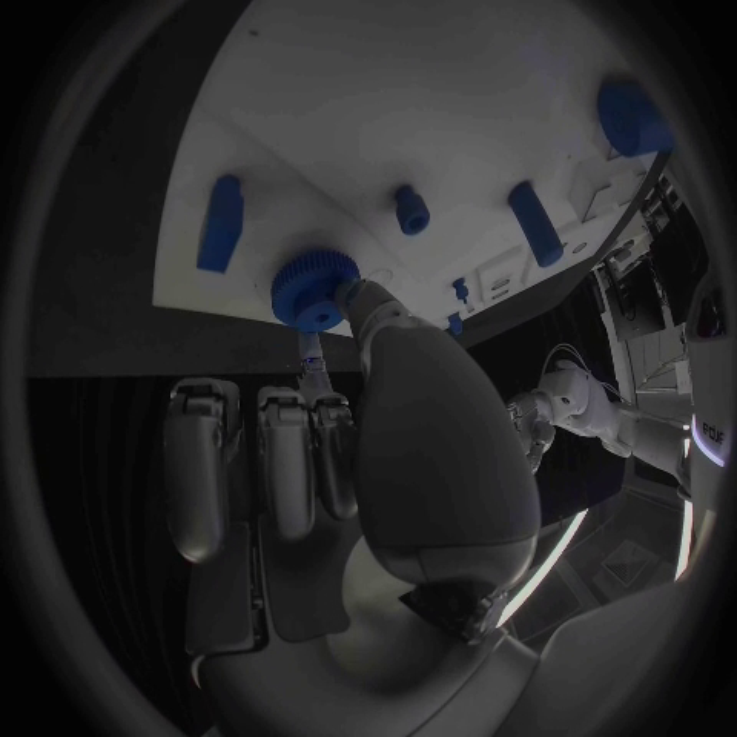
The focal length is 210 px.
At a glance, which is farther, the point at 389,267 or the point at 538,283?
the point at 538,283

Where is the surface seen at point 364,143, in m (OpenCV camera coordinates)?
(0.000, -0.060, 0.053)

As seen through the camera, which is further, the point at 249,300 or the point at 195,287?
the point at 249,300

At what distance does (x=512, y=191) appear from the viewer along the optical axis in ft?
0.256

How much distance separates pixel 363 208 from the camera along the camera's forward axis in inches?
3.08

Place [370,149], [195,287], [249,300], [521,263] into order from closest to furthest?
[370,149] < [195,287] < [249,300] < [521,263]

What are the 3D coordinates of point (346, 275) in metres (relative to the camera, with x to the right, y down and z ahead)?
(-0.011, -0.044, 0.118)

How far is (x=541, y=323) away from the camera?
1093 millimetres

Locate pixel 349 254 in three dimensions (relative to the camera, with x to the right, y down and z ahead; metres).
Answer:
(-0.009, -0.059, 0.125)

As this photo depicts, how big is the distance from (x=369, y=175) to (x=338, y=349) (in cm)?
23.9

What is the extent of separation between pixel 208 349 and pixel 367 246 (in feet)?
0.591

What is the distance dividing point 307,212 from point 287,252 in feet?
0.085

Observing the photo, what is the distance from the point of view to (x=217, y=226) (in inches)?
1.99

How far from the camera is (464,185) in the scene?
0.245 feet

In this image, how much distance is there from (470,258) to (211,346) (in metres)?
0.261

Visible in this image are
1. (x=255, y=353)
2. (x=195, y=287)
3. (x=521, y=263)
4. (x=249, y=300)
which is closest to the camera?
(x=195, y=287)

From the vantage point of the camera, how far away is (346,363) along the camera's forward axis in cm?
39.0

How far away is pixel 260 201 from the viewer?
73 mm

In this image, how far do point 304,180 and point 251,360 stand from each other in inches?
8.46

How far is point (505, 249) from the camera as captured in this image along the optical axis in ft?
0.517

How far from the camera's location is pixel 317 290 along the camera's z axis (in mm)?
118

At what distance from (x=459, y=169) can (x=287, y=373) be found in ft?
1.097

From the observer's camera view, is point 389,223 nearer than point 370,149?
No
